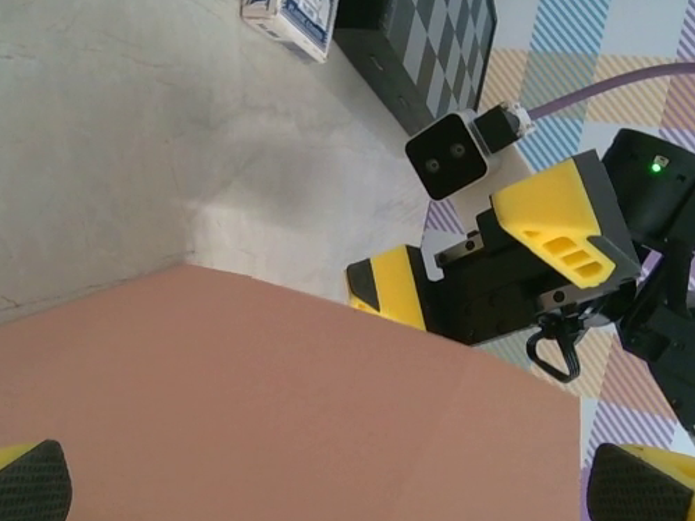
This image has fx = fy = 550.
- more remote of the point at x=350, y=290 and the point at x=305, y=117: The point at x=305, y=117
- the point at x=206, y=173 camera depth: 26.4 cm
- foreground pick, the point at x=247, y=393 vs the point at x=531, y=304: The point at x=247, y=393
- the point at x=672, y=29-the point at x=557, y=172 closer to camera: The point at x=557, y=172
- distance the point at x=531, y=304 to the point at x=305, y=117: 17.7 cm
